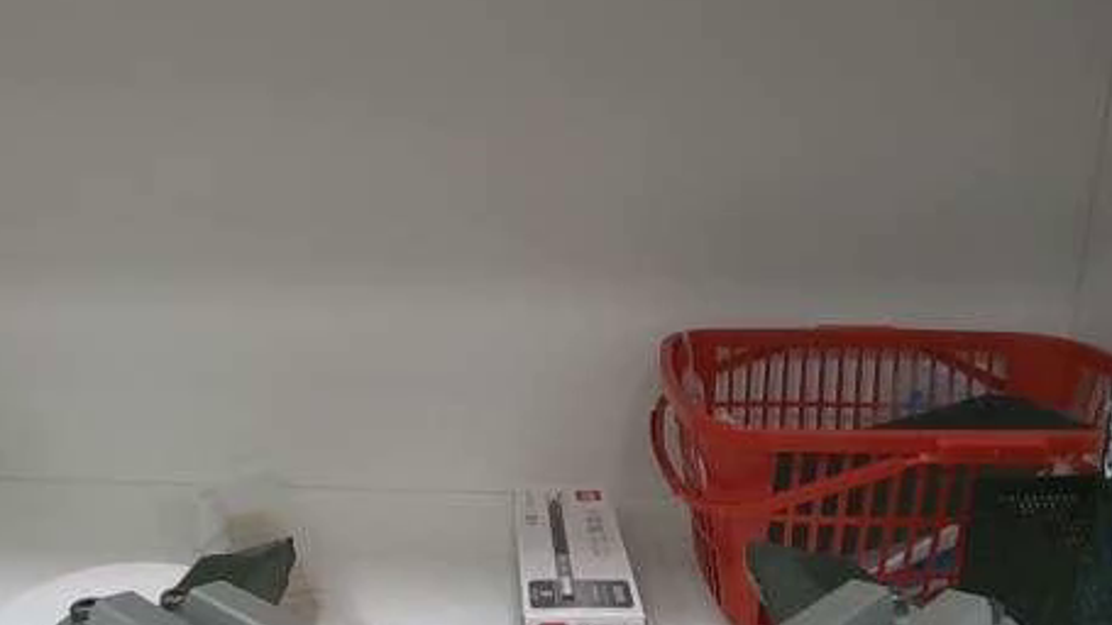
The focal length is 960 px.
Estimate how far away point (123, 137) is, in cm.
59.6
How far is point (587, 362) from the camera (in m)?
0.610
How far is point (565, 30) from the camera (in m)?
0.558
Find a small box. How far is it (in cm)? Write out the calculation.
Pixel: (575, 574)
Endpoints: (520, 568), (630, 561)
Apparent span = sqrt((630 - 520)^2 + (568 - 561)^2) = 110 px
Real span ≈ 5.8 cm
Depth = focal length * real span / apparent span = 960 * 5.8 / 110 = 50.6 cm
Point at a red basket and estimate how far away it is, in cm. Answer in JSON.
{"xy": [727, 452], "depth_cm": 43.9}
